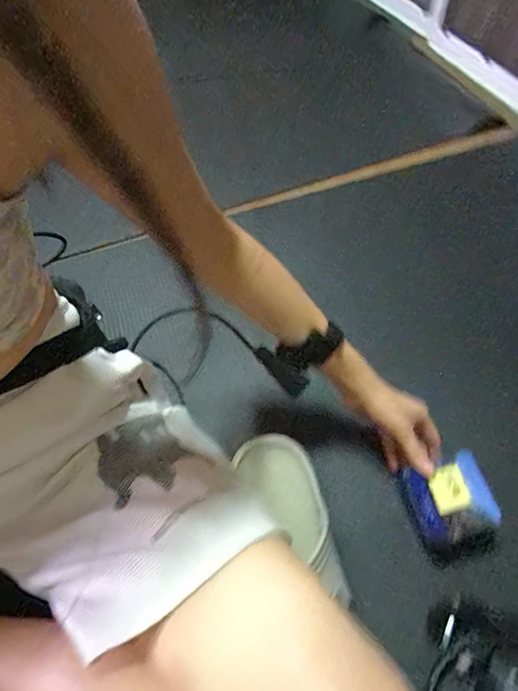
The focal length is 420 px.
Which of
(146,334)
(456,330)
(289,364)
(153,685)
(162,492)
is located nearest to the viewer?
(153,685)

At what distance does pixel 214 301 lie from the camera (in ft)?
1.598

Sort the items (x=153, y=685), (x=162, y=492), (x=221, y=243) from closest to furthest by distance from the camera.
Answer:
1. (x=153, y=685)
2. (x=162, y=492)
3. (x=221, y=243)

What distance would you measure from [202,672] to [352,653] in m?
0.097

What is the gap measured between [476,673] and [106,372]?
469 mm

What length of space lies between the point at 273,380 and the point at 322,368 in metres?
0.061

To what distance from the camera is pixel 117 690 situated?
304 mm

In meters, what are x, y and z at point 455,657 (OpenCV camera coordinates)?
(0.195, 0.309, 0.419)

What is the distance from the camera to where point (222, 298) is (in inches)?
18.89

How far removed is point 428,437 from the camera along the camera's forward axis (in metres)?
0.508

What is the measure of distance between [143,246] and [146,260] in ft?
0.060

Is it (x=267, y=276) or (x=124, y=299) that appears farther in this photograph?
(x=124, y=299)

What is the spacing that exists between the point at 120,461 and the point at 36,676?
6.90 inches

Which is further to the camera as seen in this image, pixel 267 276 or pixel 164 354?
pixel 164 354

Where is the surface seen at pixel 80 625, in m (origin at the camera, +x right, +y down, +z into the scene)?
(-0.136, 0.213, 0.325)

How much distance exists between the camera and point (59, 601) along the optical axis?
363mm

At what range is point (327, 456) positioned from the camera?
54.3 centimetres

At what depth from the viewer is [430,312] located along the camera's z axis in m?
1.001

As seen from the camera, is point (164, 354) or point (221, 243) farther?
point (164, 354)

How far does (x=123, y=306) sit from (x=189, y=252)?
136mm

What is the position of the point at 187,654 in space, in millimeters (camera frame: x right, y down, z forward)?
(-48, 205, 283)

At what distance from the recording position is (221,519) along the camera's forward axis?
327mm

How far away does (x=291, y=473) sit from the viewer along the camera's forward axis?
501 millimetres
